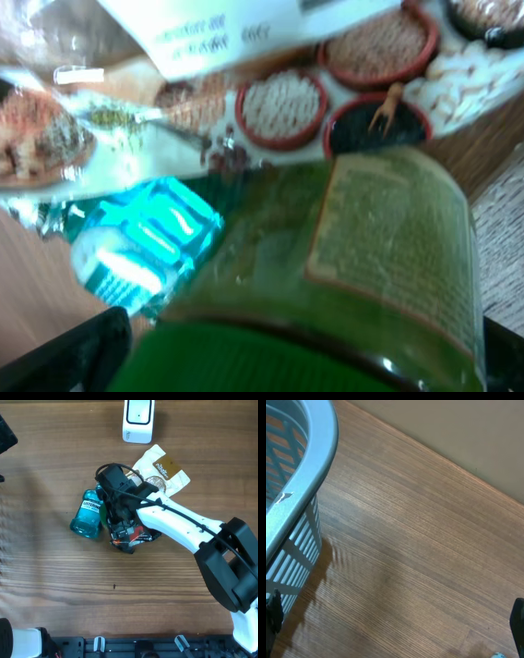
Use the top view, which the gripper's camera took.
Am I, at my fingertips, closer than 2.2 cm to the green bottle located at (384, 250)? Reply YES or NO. NO
